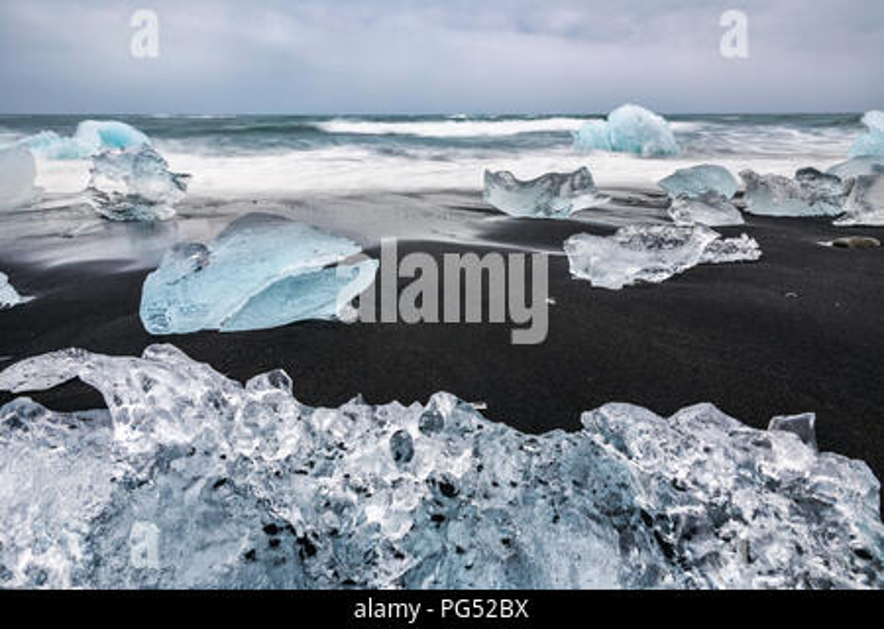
<question>Guess how far the surface at [682, 539] is from the lens.</question>
<answer>Approximately 1.29 meters</answer>
<question>From the surface at [682, 539], how far is the clear ice chunk at [254, 278]?</question>
<answer>Approximately 1.65 meters</answer>
<question>depth check: the clear ice chunk at [254, 278] beyond the surface at [651, 529]? (Y/N)</question>
<answer>Y</answer>
<question>For this image, determine the depth of the surface at [295, 535].</question>
<answer>Approximately 1.29 meters</answer>
<question>Estimate the true distance between the surface at [651, 529] and the surface at [329, 486].</question>
<answer>Approximately 0.67 meters</answer>
